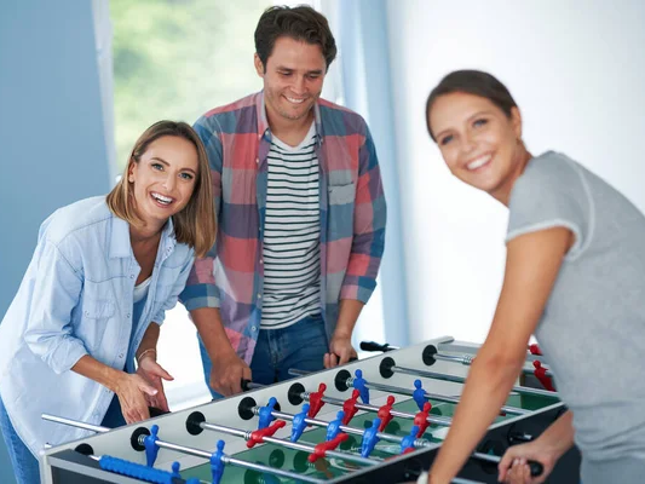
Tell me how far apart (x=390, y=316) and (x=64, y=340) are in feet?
9.00

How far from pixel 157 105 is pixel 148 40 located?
294mm

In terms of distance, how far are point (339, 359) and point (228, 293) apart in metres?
0.40

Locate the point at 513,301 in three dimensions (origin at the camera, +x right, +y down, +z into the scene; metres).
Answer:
(0.29, 0.09, 1.44)

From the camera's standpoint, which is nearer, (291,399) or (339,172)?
(291,399)

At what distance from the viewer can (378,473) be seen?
173cm

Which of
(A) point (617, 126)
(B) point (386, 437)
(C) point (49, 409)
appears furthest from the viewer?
(A) point (617, 126)

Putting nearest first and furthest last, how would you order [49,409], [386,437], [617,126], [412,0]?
[386,437], [49,409], [617,126], [412,0]

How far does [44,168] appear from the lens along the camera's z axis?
11.8 ft

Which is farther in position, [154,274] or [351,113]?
[351,113]

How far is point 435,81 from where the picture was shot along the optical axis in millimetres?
4617

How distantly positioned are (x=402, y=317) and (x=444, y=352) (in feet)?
7.08

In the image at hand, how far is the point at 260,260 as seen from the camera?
285cm

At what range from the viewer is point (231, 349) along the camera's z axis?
276 centimetres

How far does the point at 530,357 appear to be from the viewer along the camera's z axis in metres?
2.68

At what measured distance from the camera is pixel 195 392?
4.46 metres

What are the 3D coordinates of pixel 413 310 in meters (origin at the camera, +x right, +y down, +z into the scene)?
(0.47, 0.35, 4.90)

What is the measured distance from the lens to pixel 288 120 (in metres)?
2.87

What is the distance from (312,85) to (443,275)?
2.14 meters

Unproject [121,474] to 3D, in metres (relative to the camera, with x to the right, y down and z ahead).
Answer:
(-0.38, 0.44, 1.81)

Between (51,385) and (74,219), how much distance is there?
439mm

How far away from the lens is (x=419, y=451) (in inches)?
70.8

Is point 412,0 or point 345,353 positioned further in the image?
point 412,0
